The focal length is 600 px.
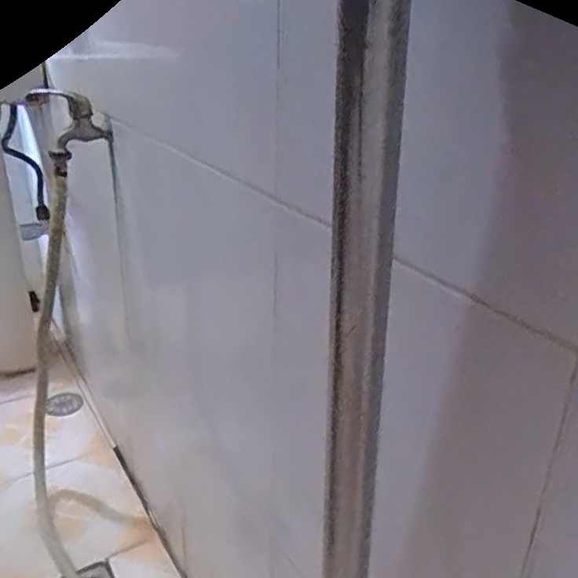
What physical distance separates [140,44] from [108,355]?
0.571 m

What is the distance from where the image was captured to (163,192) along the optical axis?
2.095 feet

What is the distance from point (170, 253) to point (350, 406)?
379 millimetres

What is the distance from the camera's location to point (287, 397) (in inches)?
19.22

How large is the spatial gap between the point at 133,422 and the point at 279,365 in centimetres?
57.1

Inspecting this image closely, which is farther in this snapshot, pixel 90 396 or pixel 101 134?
pixel 90 396

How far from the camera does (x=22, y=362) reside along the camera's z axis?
1.230 meters

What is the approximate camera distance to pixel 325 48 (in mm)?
319

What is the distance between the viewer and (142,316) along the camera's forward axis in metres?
0.791

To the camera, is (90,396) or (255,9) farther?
(90,396)

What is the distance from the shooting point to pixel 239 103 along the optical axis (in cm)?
45.4

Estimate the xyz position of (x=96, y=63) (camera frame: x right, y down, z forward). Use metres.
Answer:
(-0.238, -0.279, 0.735)

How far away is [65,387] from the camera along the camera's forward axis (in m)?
1.224

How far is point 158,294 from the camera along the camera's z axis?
71.6cm

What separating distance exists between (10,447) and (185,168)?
2.530 feet

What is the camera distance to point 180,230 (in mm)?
617

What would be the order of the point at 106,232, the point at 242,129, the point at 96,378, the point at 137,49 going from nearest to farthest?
the point at 242,129
the point at 137,49
the point at 106,232
the point at 96,378

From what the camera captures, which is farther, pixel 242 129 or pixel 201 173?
pixel 201 173

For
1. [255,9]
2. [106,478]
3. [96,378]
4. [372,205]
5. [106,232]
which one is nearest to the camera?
[372,205]

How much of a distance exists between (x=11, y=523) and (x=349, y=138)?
3.088 feet

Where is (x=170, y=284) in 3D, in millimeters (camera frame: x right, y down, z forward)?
(-134, -5, 677)

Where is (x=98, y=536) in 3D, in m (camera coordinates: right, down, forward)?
(-0.302, 0.392, 0.942)

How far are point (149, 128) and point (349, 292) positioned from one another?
0.417 meters
